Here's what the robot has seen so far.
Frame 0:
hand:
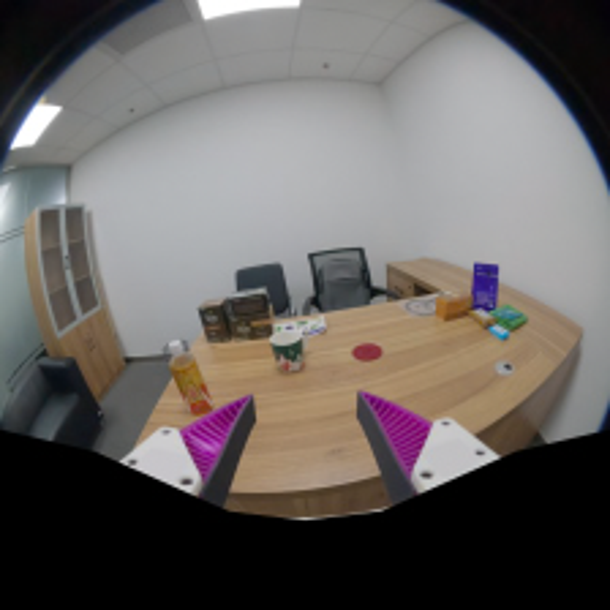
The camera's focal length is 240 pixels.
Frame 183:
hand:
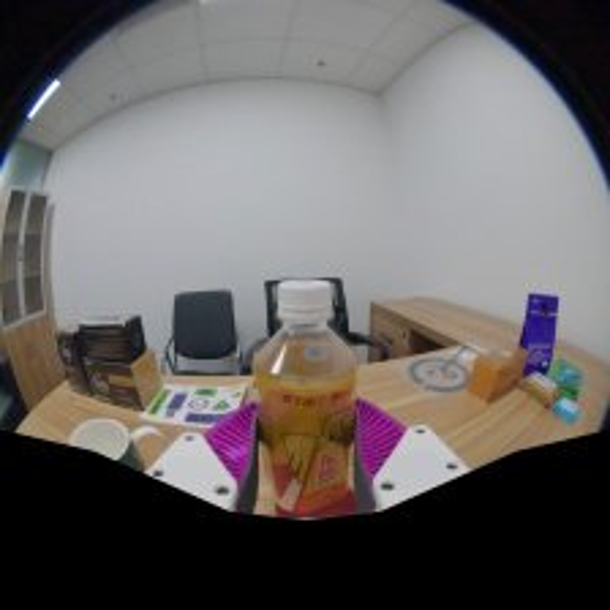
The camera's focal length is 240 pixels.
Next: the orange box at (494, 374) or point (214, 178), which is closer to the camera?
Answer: The orange box at (494, 374)
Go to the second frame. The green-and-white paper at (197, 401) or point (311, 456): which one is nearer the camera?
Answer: Point (311, 456)
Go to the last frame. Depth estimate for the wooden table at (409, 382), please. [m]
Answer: 0.42 meters
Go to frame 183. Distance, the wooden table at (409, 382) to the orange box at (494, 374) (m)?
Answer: 0.18 meters
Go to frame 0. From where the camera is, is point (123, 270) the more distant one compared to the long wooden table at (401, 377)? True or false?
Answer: True
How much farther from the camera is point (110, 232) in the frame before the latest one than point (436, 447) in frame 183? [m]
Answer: 1.57 meters
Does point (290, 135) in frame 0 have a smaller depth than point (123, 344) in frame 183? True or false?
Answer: False
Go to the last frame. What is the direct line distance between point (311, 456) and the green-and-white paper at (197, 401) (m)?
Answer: 0.35 meters
